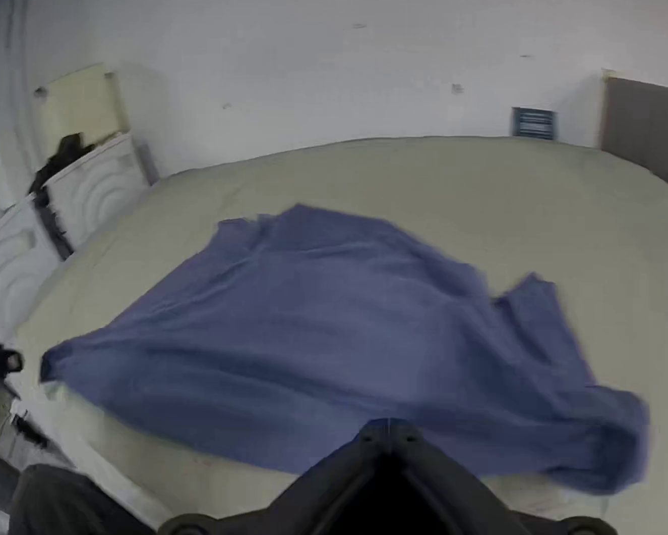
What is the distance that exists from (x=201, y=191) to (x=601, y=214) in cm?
101.3

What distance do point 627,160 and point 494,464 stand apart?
1.045m

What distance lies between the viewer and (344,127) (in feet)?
3.630

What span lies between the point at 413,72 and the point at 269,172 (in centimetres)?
64.7

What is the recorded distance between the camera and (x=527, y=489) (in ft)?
0.388

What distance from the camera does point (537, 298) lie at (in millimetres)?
241

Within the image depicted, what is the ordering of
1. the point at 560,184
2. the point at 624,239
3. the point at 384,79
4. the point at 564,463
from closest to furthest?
the point at 564,463 → the point at 624,239 → the point at 560,184 → the point at 384,79

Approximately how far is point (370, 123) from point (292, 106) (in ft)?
1.127

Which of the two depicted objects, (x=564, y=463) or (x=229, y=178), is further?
(x=229, y=178)

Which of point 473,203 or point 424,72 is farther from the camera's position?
point 424,72

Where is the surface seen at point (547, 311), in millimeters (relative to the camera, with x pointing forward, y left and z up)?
(224, -207, -40)

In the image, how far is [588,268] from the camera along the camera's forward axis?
251 millimetres

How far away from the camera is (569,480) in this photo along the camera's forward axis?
0.371ft

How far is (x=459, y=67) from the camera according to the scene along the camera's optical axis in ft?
2.695

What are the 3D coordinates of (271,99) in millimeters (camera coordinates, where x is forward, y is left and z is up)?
(1115, 299, 727)

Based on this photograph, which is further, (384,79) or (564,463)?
(384,79)

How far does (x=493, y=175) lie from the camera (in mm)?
500

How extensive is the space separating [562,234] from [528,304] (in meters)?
0.168

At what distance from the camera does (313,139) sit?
1178mm

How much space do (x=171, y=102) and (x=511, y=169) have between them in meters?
1.607

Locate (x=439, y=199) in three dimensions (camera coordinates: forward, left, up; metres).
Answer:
(0.451, -0.172, 0.117)

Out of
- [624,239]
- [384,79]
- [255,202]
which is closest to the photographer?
[624,239]

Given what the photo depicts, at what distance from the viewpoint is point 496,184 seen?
46.2 centimetres
